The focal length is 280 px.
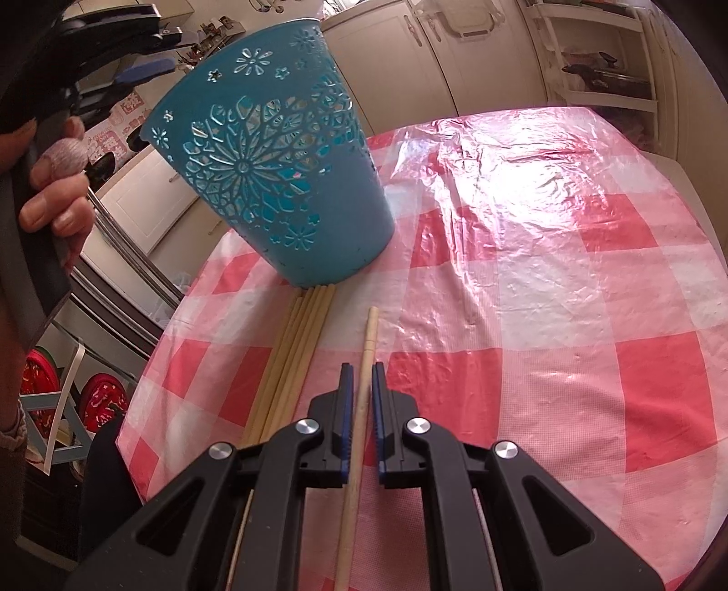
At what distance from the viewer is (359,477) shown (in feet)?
0.332

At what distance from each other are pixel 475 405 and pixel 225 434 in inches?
5.68

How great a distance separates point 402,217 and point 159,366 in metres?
0.280

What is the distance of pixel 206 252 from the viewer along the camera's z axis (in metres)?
1.163

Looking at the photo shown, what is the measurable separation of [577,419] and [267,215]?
177 millimetres

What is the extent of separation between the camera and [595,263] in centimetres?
10.9

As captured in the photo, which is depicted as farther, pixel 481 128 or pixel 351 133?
pixel 481 128

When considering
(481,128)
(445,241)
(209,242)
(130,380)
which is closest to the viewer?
(445,241)

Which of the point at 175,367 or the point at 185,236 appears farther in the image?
the point at 185,236

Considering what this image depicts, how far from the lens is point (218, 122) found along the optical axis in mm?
96

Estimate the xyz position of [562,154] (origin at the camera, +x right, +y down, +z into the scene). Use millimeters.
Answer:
(170, -129, 169)

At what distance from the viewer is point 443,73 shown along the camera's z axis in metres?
0.719

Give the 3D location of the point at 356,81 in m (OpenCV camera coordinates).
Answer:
(-0.031, -0.874, 0.841)

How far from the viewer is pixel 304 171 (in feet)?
0.427

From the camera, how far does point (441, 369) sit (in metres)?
0.119

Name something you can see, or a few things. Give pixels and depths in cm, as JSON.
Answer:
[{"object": "chopstick", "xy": [364, 378], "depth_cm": 13.1}]

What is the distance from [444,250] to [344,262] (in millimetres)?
64

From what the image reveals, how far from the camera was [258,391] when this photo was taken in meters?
0.156
